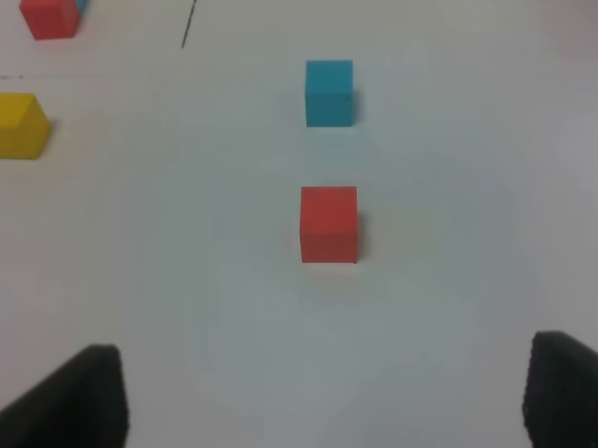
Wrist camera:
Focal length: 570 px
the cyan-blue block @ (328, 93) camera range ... 0.44 m
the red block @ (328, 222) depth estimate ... 0.36 m
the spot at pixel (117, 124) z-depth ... 0.48 m
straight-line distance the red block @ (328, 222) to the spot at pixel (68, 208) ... 0.20 m
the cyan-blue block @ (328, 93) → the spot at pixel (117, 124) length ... 0.18 m
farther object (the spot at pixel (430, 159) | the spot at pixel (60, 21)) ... the spot at pixel (60, 21)
